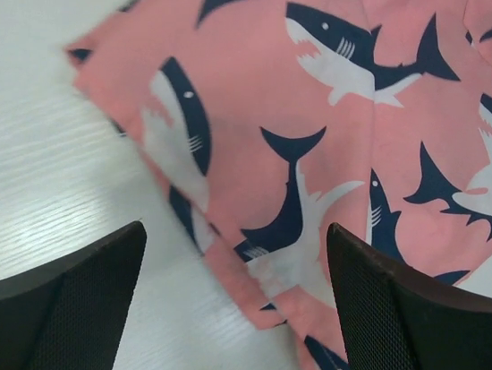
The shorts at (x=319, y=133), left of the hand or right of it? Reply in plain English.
Right, as far as I can tell.
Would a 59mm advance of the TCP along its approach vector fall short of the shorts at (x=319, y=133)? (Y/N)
Y.
